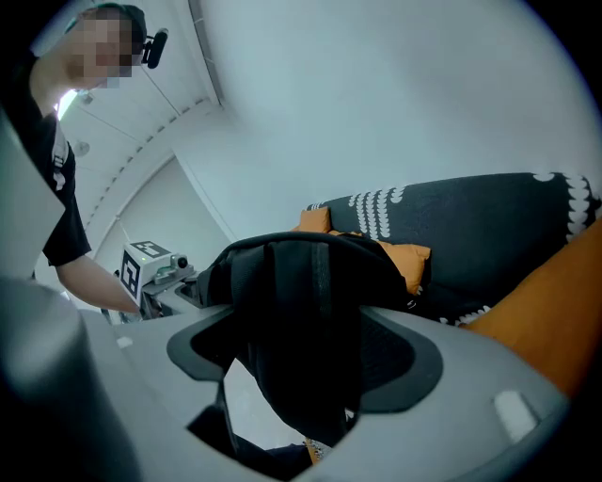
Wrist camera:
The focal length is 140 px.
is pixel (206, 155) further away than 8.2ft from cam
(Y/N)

N

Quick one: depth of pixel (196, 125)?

5.0ft

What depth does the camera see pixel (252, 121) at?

3.9ft

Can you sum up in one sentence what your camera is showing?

A gripper is at a black bag in a white-walled room, with a dark patterned sofa and orange cushions behind it and a person in a dark T-shirt and cap standing on the left.

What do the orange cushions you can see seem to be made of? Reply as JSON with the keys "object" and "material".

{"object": "orange cushions", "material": "fabric"}

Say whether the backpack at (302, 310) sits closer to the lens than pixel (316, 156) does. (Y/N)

Y

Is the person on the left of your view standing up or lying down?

The person is standing up.

